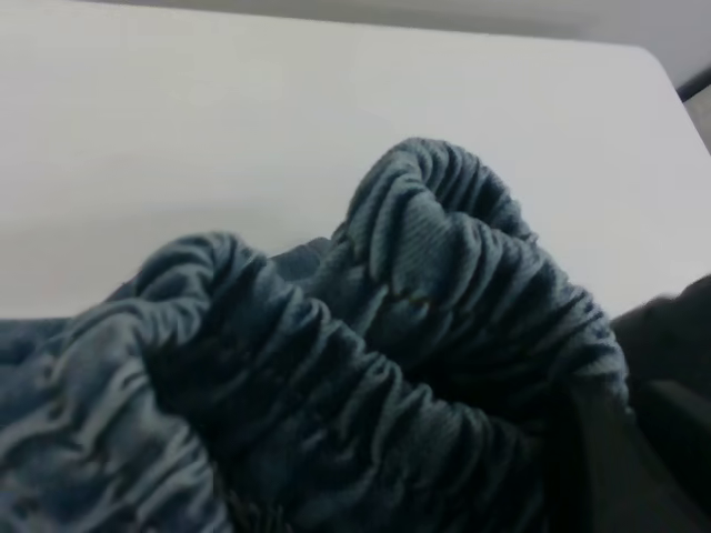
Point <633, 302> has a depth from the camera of 22.5 inches.
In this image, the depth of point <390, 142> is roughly 20.8 inches.
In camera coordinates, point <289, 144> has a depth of 18.9 inches.
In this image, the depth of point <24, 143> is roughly 15.4 inches.
